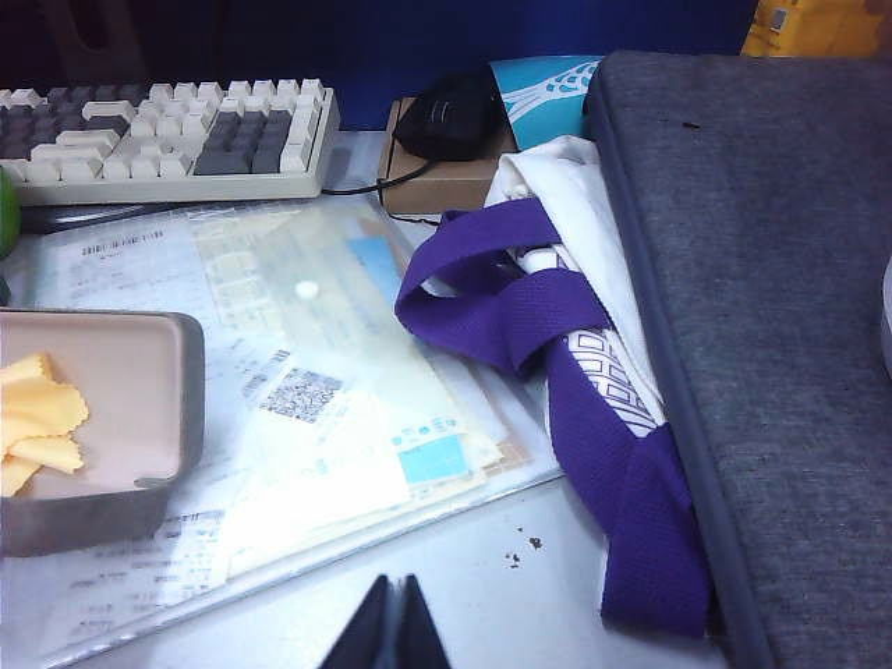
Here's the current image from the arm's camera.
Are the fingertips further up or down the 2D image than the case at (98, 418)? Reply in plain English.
The fingertips are further down in the 2D image.
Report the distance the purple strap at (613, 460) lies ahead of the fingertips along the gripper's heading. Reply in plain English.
About 115 mm along the axis.
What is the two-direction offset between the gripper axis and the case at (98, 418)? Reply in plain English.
Move the gripper 130 mm left and 74 mm down.
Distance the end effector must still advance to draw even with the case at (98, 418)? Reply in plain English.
The case at (98, 418): 126 mm.
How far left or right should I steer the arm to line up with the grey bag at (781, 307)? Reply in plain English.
That's 134 mm right.
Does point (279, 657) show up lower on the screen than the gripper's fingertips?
Yes.
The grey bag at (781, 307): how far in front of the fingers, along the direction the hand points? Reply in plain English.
Around 159 mm forward.
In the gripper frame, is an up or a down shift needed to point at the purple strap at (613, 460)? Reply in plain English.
It's down.
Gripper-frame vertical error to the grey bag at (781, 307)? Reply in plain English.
Shift 40 mm down.
